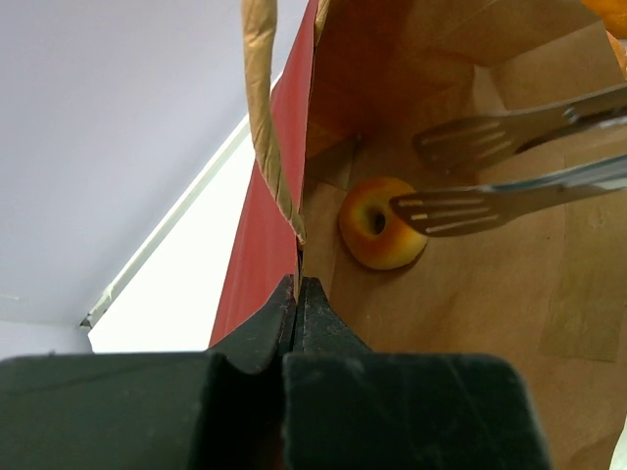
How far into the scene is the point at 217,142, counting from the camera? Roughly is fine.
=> The depth is 56 centimeters.
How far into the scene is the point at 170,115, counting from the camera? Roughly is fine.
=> The depth is 49 centimeters.
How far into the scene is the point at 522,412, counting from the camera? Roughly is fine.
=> The depth is 3 centimeters.
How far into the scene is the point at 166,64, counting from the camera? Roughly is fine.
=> The depth is 44 centimeters.
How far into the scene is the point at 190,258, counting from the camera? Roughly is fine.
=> The depth is 52 centimeters.
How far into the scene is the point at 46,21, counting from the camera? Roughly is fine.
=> The depth is 35 centimeters.
